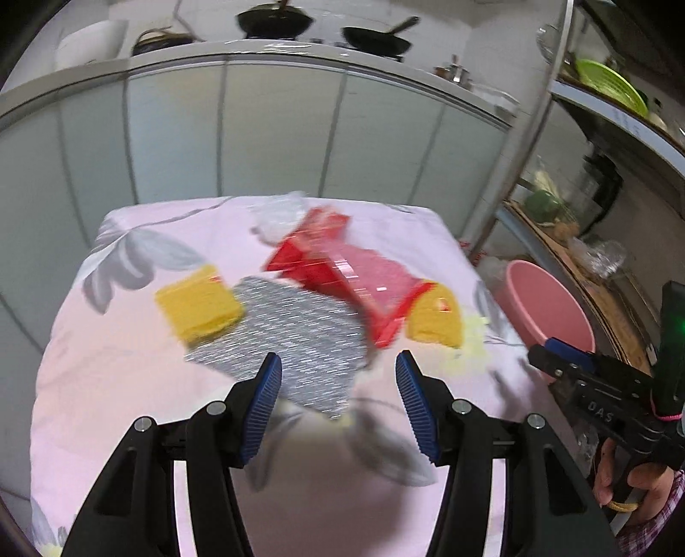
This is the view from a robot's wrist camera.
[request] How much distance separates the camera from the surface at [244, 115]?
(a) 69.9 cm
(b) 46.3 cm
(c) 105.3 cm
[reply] a
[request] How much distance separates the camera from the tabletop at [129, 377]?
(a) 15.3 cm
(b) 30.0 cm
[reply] a
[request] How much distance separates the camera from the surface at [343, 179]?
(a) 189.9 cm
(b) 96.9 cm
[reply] b
